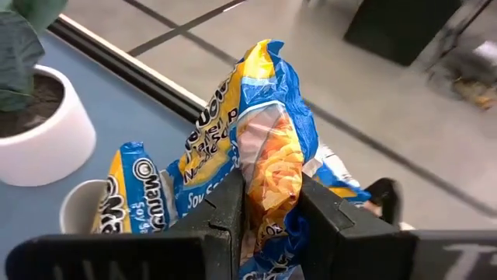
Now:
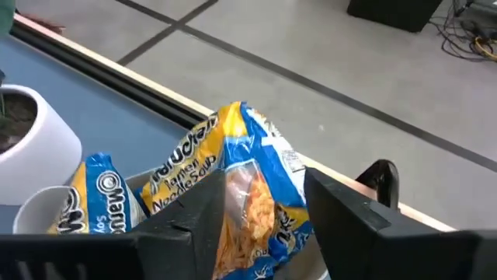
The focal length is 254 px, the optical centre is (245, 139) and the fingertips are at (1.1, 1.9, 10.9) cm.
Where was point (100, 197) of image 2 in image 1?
[137, 184]
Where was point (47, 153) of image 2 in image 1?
[68, 137]
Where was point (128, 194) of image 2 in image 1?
[162, 181]
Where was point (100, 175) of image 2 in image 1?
[135, 162]
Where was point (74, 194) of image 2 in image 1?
[112, 182]
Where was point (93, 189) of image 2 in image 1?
[130, 175]
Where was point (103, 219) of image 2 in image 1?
[142, 206]
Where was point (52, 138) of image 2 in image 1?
[74, 122]
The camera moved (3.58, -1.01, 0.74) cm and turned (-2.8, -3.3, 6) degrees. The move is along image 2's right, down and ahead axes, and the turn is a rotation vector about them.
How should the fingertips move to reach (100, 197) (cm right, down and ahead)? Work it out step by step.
In image 1: (137, 184)
Lens distortion: small
Corrected for the turn = (137, 184) rotated by (2.8, 3.3, -6) degrees = (159, 180)
Parallax in x = 159 - 100 = 59 px
Pixels from centre = 159 - 245 = -86 px
Depth = (focal length * move right - pixels from centre * move ahead) / parallax = (254 * 3.58 - (-86) * 0.74) / 59 = (909.32 - (-63.64)) / 59 = 972.96 / 59 = 16.5 cm
Right of the camera = (x - centre x) * depth / focal length = (100 - 245) * 16.5 / 254 = -9.4 cm
Down from the camera = (y - centre y) * depth / focal length = (197 - 139) * 16.5 / 254 = 3.8 cm
Offset = (right, down, depth) - fingertips = (-9.4, 3.8, 16.5) - (1.1, 1.9, 10.9) = (-10.5, 1.9, 5.6) cm
Between the fingers? no
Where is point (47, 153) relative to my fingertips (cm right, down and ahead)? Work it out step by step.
In image 1: (68, 137)
Lens distortion: small
Corrected for the turn = (68, 137) rotated by (2.8, 3.3, -6) degrees = (89, 142)
Parallax in x = 89 - 47 = 42 px
Pixels from centre = 89 - 245 = -156 px
Depth = (focal length * move right - pixels from centre * move ahead) / parallax = (254 * 3.58 - (-156) * 0.74) / 42 = (909.32 - (-115.44)) / 42 = 1024.76 / 42 = 24.4 cm
Right of the camera ~ -19.3 cm
Down from the camera ~ 1.4 cm
Offset = (right, down, depth) - fingertips = (-19.3, 1.4, 24.4) - (1.1, 1.9, 10.9) = (-20.4, -0.5, 13.5) cm
Between the fingers? no
